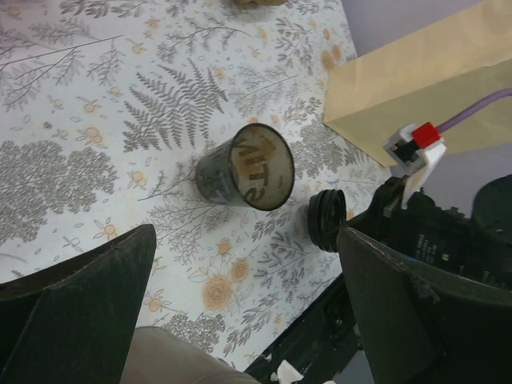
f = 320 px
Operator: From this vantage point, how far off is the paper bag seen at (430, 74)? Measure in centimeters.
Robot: 41.4 cm
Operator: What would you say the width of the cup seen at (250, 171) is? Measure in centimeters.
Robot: 10.2 cm
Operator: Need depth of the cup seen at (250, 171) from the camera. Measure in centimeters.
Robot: 38.6 cm
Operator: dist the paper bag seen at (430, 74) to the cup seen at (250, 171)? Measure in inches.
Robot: 10.9 in
